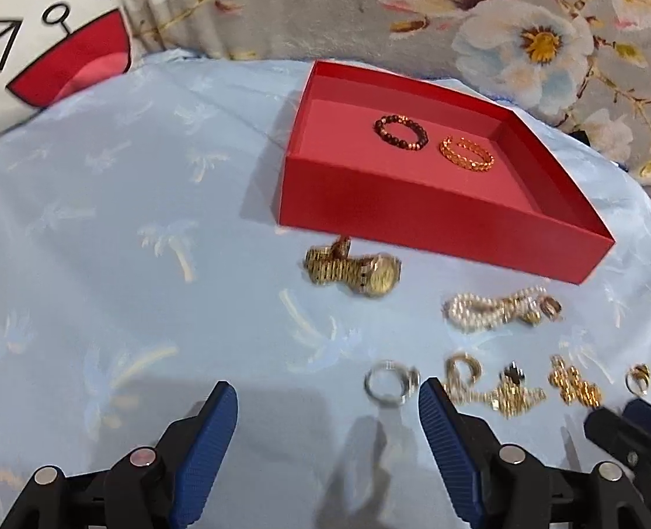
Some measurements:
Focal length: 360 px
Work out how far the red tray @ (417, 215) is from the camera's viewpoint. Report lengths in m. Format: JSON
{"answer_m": 0.202}
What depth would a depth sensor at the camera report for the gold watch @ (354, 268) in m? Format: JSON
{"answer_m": 0.182}
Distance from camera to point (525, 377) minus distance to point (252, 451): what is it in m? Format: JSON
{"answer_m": 0.047}
